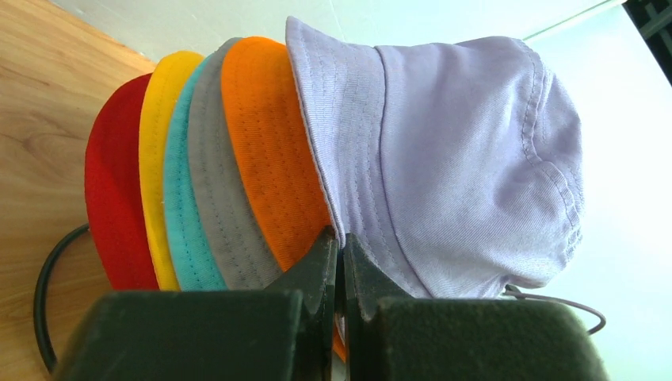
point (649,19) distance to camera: 206.2 cm
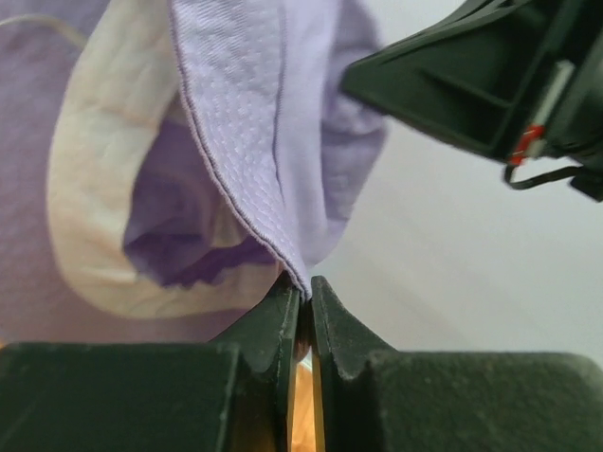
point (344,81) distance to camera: 17.8 cm
